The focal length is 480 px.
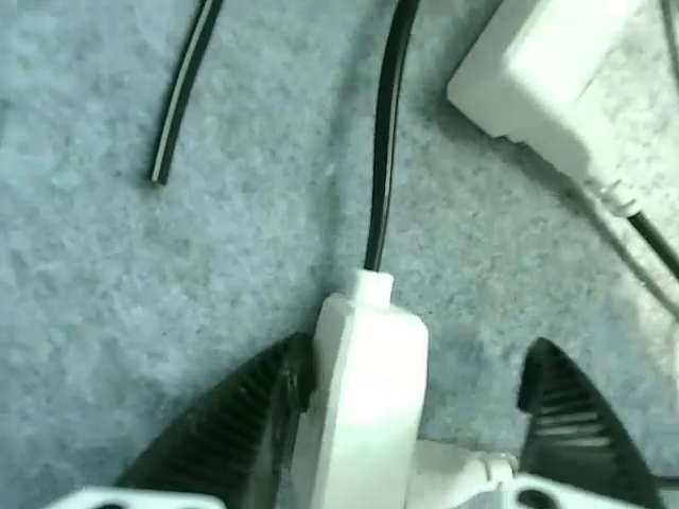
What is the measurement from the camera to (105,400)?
11.3 cm

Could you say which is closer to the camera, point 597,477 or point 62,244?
point 597,477

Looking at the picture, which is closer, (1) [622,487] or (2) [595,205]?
(1) [622,487]

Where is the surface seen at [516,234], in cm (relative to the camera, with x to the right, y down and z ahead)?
(4.5, -0.6, 13.3)

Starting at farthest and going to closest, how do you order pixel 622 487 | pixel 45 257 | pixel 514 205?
1. pixel 514 205
2. pixel 45 257
3. pixel 622 487

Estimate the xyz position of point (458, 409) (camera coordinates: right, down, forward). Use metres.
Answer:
(0.029, 0.042, 0.132)

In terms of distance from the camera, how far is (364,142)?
0.401 ft

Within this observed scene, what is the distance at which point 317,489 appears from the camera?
0.305ft

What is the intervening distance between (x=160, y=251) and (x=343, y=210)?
4.5cm

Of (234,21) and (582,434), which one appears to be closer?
(582,434)

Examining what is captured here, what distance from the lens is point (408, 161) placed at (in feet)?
0.410

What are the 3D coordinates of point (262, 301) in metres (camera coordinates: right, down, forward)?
(-0.022, 0.011, 0.119)

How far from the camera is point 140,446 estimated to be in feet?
0.378

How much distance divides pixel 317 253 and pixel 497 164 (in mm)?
55

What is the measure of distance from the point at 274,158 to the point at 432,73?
0.047 m

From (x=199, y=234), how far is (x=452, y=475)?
7.9 centimetres

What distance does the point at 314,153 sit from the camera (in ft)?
0.392

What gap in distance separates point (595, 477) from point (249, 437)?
0.060 metres

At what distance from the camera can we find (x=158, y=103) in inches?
4.38

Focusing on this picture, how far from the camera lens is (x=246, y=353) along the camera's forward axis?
11.9cm

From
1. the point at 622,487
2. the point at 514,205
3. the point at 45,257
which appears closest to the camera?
the point at 622,487

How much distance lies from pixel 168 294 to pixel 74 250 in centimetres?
2.2

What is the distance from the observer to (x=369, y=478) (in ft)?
0.307
